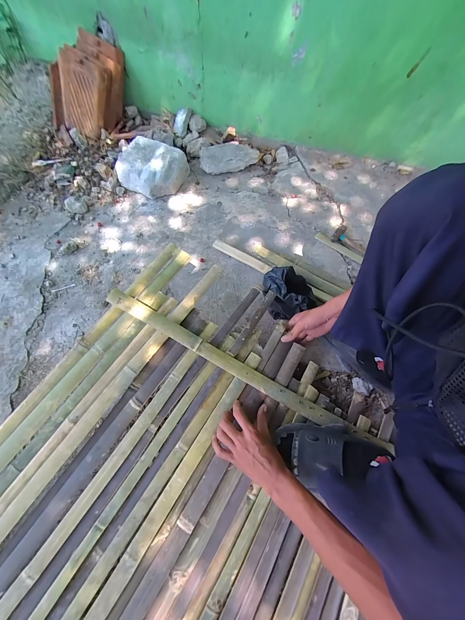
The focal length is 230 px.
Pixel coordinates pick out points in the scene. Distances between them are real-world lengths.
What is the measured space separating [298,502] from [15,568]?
506 millimetres

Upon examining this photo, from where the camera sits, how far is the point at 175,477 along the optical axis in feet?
1.517

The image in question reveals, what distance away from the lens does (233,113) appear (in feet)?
3.305

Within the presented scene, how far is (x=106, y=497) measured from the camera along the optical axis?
0.448 m

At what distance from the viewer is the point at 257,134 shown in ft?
3.336

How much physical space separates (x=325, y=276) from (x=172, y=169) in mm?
722

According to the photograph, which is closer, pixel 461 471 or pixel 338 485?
pixel 461 471

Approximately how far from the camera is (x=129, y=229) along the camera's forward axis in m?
0.902

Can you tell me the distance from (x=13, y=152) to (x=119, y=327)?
113.4cm

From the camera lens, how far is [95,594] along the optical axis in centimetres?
39.9

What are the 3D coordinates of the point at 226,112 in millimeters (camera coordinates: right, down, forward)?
(-24, -858, 1004)

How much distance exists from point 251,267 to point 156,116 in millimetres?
1014

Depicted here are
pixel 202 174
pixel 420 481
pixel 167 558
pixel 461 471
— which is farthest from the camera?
pixel 202 174

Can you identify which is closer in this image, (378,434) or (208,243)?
(378,434)

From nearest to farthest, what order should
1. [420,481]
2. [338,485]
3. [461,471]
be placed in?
[461,471], [420,481], [338,485]

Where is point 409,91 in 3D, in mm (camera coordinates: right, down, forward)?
(569, -703, 743)

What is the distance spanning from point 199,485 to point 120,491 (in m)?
0.156

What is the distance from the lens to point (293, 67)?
2.596ft

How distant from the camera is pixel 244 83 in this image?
0.913 m

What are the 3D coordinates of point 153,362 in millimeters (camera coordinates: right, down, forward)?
(-183, 122, 536)

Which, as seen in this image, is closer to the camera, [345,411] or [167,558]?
[167,558]

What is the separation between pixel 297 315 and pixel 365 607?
471mm

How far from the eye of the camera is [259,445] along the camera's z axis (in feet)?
1.419
